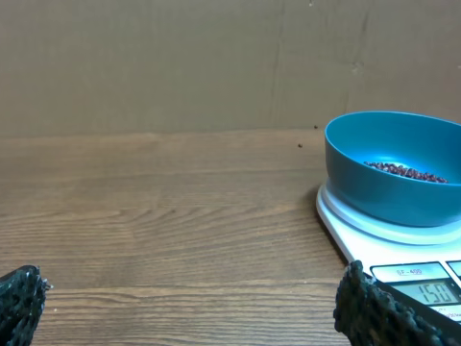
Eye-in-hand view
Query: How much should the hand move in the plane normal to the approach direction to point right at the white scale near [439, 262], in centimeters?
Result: right: 22.5 and down: 12.7
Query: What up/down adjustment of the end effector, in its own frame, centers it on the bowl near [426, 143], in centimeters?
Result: down: 6.0
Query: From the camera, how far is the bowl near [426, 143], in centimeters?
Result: 37.4
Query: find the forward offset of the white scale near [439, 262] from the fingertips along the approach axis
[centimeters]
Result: 15.0
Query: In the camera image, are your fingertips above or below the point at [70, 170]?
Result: below
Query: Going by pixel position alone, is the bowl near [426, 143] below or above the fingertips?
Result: above
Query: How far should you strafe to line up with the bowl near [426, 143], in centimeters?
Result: right: 28.0
